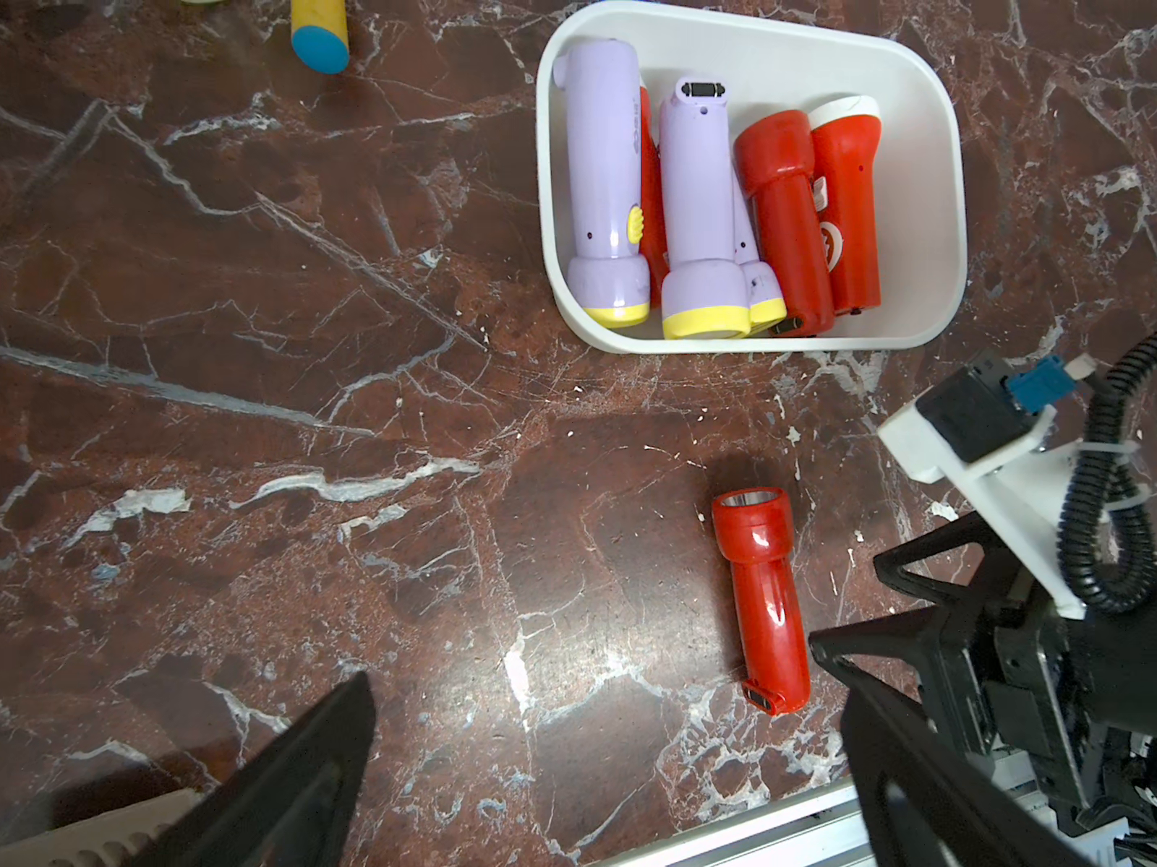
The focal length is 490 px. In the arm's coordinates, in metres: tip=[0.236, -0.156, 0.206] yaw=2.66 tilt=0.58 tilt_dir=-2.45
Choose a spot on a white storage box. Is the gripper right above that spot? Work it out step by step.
White storage box: pixel (779, 64)
Going straight down, the gripper lands at: (524, 544)
Offset right in the image ≈ 0.137 m
Offset up in the image ≈ 0.258 m
Image right, in the arm's axes = (cos(yaw), sin(yaw)) = (cos(2.66), sin(2.66)) = (-0.886, 0.463)
Image up, in the arm's axes = (-sin(yaw), cos(yaw)) = (-0.463, -0.886)
Move = offset right × image right + offset up × image up = 0.137 × (-0.886, 0.463) + 0.258 × (-0.463, -0.886) = (-0.241, -0.165) m
Goal = tip + move = (0.236, -0.156) + (-0.241, -0.165) = (-0.005, -0.321) m
Distance to move = √((-0.241)² + (-0.165)²) = 0.292 m
Lined up (within 0.02 m)? 0.292 ≥ 0.02, so no
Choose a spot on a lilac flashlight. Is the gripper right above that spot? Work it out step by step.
Lilac flashlight: pixel (596, 70)
Going straight down, the gripper lands at: (524, 544)
Offset right in the image ≈ 0.024 m
Offset up in the image ≈ 0.211 m
Image right, in the arm's axes = (cos(yaw), sin(yaw)) = (cos(2.66), sin(2.66)) = (-0.886, 0.463)
Image up, in the arm's axes = (-sin(yaw), cos(yaw)) = (-0.463, -0.886)
Move = offset right × image right + offset up × image up = 0.024 × (-0.886, 0.463) + 0.211 × (-0.463, -0.886) = (-0.119, -0.176) m
Goal = tip + move = (0.236, -0.156) + (-0.119, -0.176) = (0.117, -0.332) m
Distance to move = √((-0.119)² + (-0.176)²) = 0.212 m
Lined up (within 0.02 m)? 0.212 ≥ 0.02, so no
